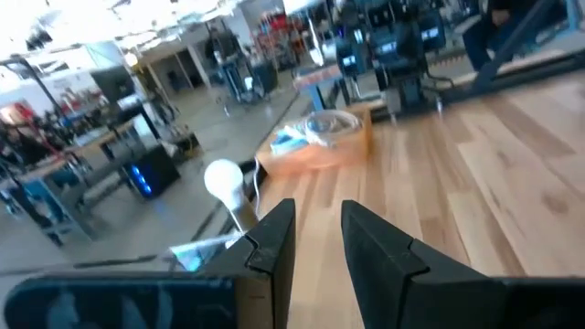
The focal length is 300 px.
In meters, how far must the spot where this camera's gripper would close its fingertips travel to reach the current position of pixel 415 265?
0.051

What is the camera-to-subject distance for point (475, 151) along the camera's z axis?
0.501 m

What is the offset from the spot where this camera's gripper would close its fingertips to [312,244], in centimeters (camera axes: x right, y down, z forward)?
(1.6, 9.9, 34.3)

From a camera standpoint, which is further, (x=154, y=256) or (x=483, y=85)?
(x=154, y=256)

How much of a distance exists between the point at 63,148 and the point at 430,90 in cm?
342.1

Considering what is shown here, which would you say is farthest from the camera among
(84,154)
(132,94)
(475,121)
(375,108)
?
(132,94)

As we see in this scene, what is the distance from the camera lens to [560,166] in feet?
1.308

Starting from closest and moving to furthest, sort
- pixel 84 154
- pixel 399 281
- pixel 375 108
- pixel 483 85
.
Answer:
pixel 399 281 < pixel 483 85 < pixel 375 108 < pixel 84 154

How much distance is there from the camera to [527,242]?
323 millimetres

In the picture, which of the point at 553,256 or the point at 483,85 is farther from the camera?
the point at 483,85

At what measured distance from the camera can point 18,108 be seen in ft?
8.747

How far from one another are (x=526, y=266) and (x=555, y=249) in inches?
1.46

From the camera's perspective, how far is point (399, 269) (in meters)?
0.061

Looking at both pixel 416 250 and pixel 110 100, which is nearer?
pixel 416 250

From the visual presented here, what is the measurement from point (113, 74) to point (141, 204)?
5.321ft

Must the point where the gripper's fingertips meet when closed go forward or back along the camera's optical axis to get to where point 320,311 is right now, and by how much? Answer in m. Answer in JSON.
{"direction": "forward", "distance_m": 0.237}

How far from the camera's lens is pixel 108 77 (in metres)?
3.476

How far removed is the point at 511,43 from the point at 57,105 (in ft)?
13.254

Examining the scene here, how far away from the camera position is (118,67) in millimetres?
3616

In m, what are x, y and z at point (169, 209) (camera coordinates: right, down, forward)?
(-1.249, 0.425, 2.942)

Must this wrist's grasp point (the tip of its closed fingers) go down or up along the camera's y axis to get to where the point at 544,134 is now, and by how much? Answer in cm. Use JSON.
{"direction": "up", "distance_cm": 7.1}

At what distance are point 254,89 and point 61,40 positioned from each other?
2.906 m

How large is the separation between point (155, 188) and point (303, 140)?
10.603 ft

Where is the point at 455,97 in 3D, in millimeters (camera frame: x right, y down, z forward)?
(381, -166, 698)

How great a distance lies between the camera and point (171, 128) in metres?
4.219

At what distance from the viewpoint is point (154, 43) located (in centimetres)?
470.3

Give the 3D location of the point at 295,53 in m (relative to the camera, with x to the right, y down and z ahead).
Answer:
(0.014, -1.898, 4.934)
